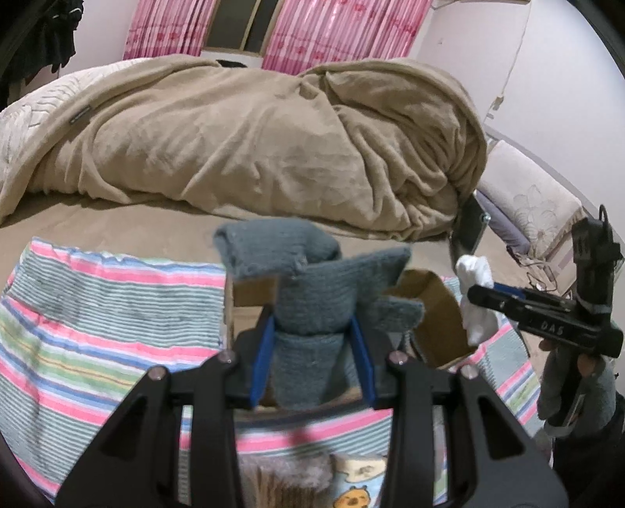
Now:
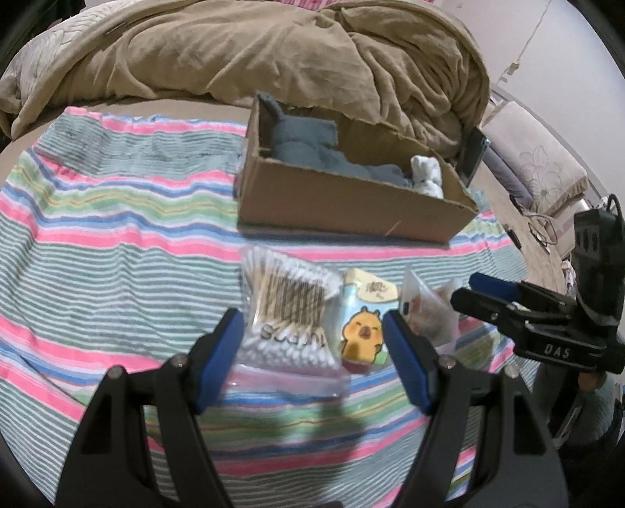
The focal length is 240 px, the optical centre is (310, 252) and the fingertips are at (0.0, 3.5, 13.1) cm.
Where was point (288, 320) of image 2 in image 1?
out of view
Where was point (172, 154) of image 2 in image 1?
[150, 313]
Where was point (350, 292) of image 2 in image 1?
[340, 478]
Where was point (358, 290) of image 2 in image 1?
[347, 476]
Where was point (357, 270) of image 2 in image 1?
[347, 460]
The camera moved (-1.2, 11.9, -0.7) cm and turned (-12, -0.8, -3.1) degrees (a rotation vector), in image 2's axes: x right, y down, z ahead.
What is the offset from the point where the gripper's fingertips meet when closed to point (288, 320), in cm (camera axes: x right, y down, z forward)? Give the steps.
Match in image 1: out of view, so can't triangulate
Depth ≈ 12.8 cm
Right of the camera = (x − centre x) × depth / focal length = (288 − 310) × 12.8 / 240 = -1.2 cm
Down from the camera = (y − centre y) × depth / focal length = (320 − 252) × 12.8 / 240 = 3.6 cm
From the fingertips = (right, down, depth) − fingertips = (-1.2, 3.6, 12.8) − (0.0, 3.5, 13.1) = (-1.2, 0.1, -0.3) cm
If I closed now, would that point be between the fingertips? yes
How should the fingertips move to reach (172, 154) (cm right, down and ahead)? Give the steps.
Match in image 1: (150, 313)
Lens distortion: too large to triangulate
Depth ≈ 21.7 cm
Right of the camera ≈ -15.2 cm
Down from the camera ≈ -10.8 cm
From the fingertips = (right, down, depth) − fingertips = (-15.2, -10.8, 21.7) − (0.0, 3.5, 13.1) = (-15.2, -14.3, 8.6) cm
If I closed now, would that point be between the fingertips? no
